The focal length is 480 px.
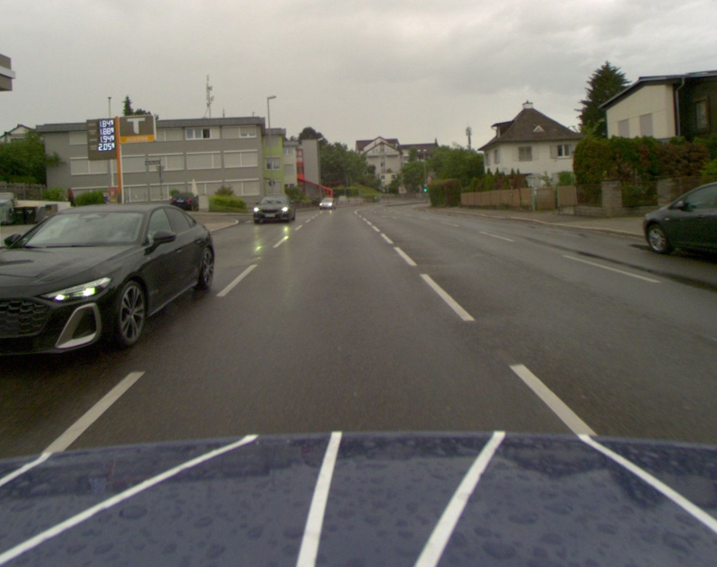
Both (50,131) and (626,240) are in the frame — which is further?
(50,131)

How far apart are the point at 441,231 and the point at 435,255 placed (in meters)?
6.12

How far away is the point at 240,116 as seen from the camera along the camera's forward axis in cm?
5045

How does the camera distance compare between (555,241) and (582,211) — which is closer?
(555,241)

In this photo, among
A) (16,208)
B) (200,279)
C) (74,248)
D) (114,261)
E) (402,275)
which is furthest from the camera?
(16,208)

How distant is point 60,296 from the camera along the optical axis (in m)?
4.28

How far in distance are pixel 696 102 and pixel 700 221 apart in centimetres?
2472

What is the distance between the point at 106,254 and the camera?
5.49 metres

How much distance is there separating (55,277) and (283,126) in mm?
60619

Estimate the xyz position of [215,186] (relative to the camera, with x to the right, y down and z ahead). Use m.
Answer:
(-15.99, -10.70, 51.50)

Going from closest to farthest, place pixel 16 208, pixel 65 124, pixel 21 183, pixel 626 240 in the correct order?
pixel 626 240 → pixel 16 208 → pixel 21 183 → pixel 65 124

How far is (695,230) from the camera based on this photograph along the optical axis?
29.6 feet

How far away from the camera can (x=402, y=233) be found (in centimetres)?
1709

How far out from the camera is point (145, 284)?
212 inches

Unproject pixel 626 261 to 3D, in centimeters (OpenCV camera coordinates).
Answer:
(543, -51, 1018)

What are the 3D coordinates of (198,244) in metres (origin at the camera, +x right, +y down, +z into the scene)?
(-2.43, -0.59, 7.18)

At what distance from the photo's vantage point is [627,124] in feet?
106

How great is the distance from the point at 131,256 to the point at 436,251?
837 cm

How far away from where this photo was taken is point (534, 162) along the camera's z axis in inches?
1843

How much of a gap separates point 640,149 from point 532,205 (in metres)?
6.79

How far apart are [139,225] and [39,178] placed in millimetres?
53190

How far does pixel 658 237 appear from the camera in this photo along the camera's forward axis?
1011cm
